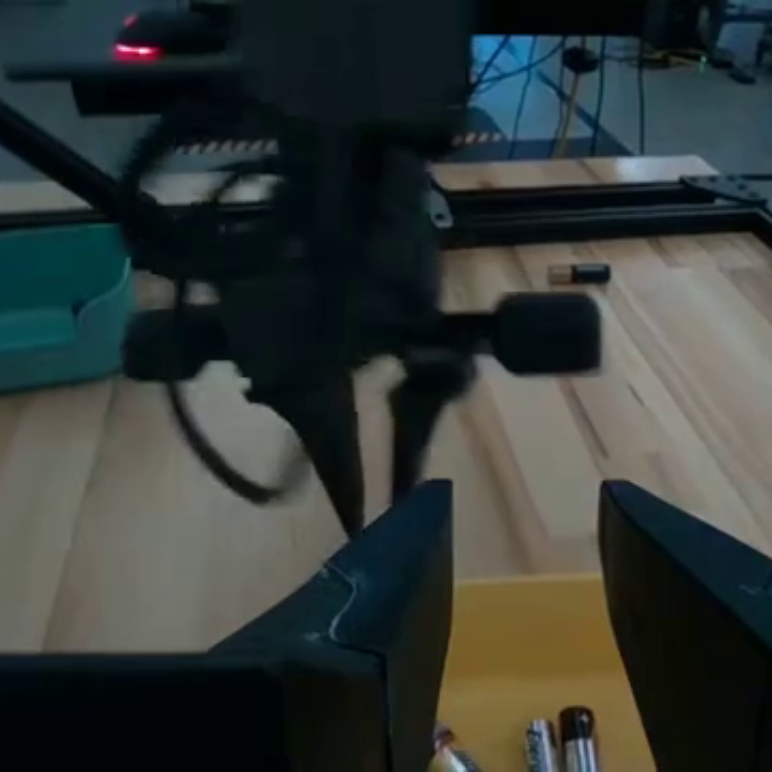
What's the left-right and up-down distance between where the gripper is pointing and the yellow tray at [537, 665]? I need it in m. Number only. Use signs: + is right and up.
[0.023, -0.148]
